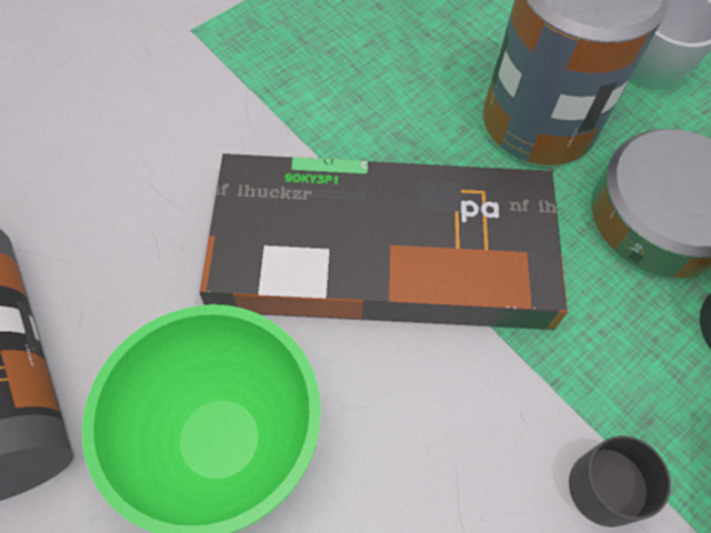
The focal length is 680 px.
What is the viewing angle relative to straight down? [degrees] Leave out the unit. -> 27
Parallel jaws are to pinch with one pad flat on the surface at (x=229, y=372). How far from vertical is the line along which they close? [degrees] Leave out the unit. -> 46
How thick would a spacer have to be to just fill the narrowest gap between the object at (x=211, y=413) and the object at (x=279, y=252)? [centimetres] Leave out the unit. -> 2
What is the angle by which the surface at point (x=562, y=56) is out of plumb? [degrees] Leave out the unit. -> 0
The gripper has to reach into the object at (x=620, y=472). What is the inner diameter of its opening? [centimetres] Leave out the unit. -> 3
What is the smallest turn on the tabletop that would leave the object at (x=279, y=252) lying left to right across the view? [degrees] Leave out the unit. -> 3
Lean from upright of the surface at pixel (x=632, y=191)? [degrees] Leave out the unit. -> 90
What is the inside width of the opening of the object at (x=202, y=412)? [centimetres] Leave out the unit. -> 9
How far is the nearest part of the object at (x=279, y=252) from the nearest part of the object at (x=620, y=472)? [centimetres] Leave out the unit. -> 7
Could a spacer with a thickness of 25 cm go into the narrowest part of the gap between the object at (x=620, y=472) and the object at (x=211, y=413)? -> no
